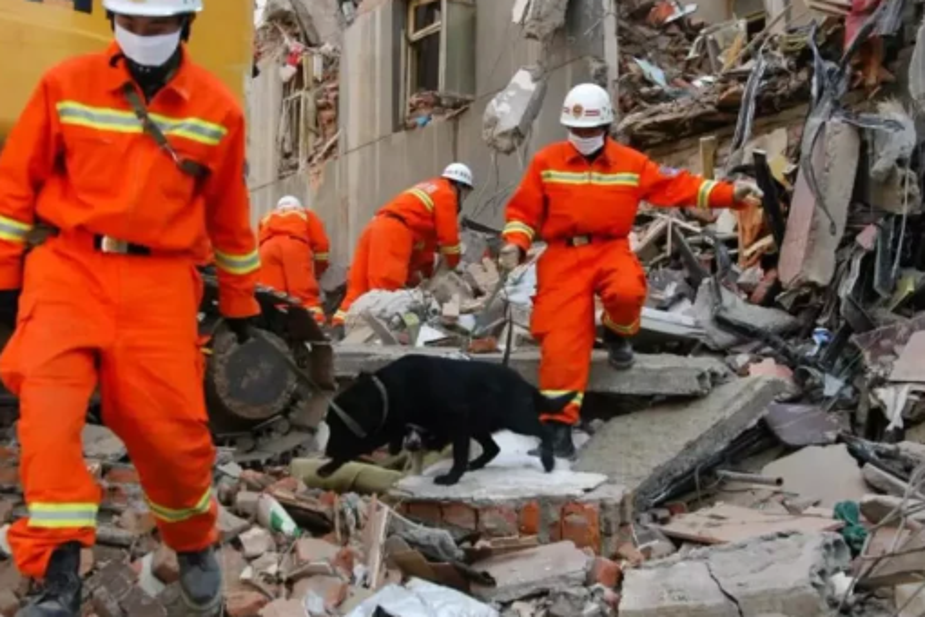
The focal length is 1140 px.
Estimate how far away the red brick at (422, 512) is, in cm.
462.1
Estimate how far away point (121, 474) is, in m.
4.801
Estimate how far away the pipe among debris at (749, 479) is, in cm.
539.1
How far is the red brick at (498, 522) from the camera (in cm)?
454.3
